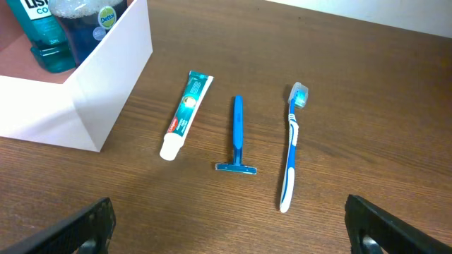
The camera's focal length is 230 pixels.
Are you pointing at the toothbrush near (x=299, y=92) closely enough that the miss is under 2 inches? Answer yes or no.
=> No
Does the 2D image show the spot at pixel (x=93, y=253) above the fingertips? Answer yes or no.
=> No.
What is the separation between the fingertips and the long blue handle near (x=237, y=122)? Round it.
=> My estimate: 18 centimetres.
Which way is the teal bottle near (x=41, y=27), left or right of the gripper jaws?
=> I'd say left.
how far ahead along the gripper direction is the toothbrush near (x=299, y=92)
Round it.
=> The toothbrush near (x=299, y=92): 24 centimetres.
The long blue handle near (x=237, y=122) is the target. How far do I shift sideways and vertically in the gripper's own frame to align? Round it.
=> The gripper should go 1 centimetre right and 4 centimetres down.
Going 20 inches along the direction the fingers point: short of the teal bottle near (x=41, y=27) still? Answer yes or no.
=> No
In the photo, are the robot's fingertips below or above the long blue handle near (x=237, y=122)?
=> The robot's fingertips appear below the long blue handle near (x=237, y=122) in the photo.
